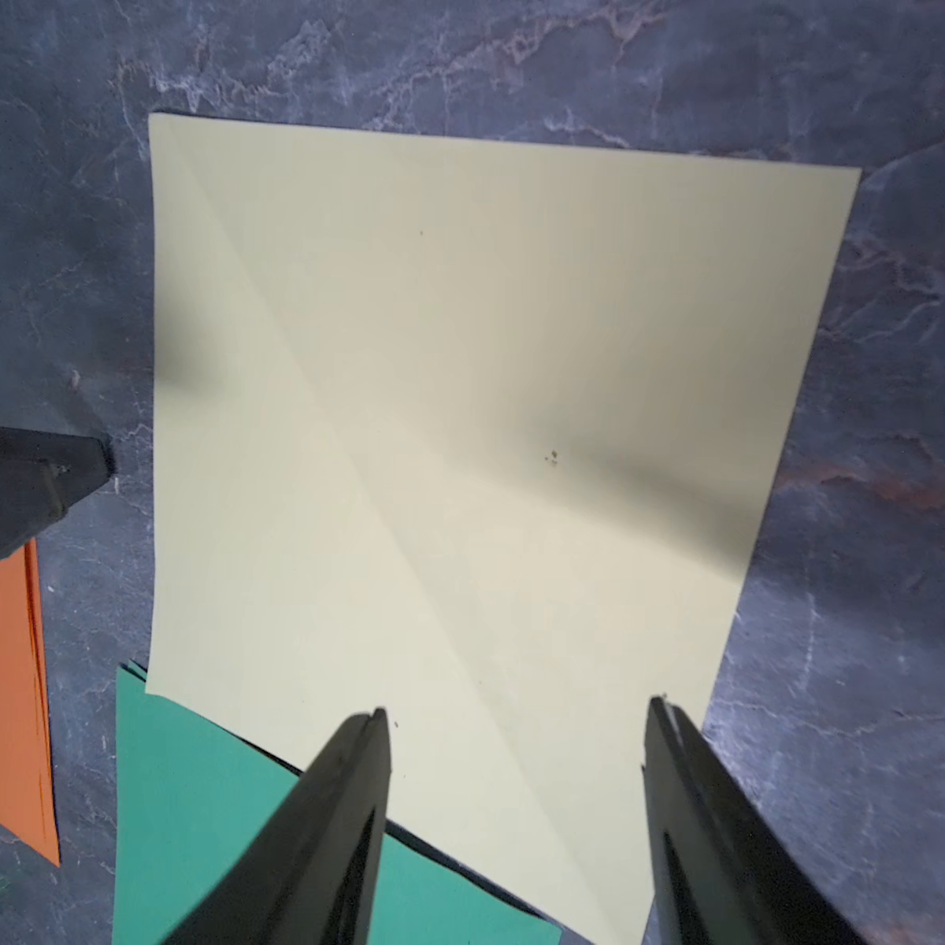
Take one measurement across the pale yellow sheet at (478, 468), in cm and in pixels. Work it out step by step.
Physical span ≈ 18.9 cm
Opposite edges: (448, 852), (504, 144)
Span in pixels = √((504 - 448)² + (852 - 144)²) = 710 px
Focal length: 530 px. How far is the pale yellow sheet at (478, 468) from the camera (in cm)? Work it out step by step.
Distance from the camera = focal length × physical span / span in pixels = 530 × 18.9 / 710 = 14.1 cm
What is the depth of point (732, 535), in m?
0.12
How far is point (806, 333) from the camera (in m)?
0.11
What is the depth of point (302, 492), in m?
0.16
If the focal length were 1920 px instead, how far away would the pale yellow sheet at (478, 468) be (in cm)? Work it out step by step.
Distance from the camera = focal length × physical span / span in pixels = 1920 × 18.9 / 710 = 51.1 cm
